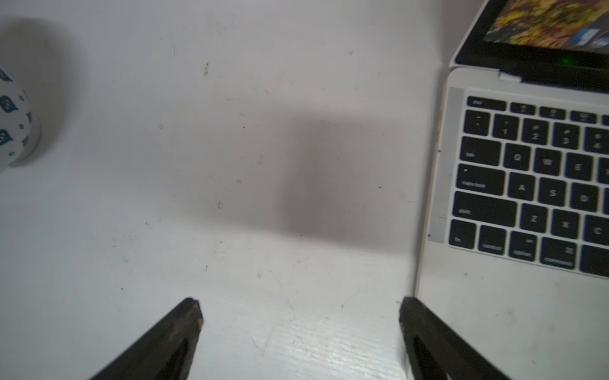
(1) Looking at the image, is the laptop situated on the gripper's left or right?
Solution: right
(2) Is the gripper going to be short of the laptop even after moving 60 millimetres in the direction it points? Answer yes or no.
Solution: No
